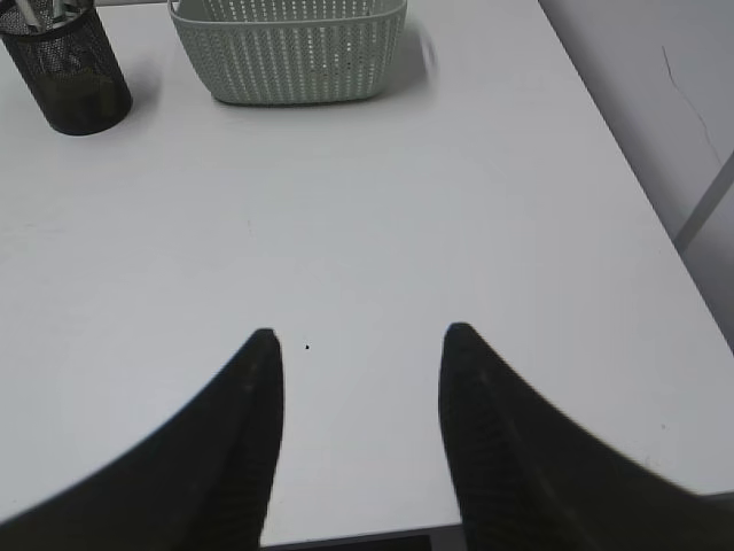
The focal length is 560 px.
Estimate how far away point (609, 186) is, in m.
0.453
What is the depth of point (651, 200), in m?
0.466
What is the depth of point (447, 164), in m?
0.471
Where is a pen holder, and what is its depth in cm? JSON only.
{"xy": [70, 79], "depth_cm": 46.3}
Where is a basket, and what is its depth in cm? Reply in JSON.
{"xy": [288, 52], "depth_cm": 46.1}
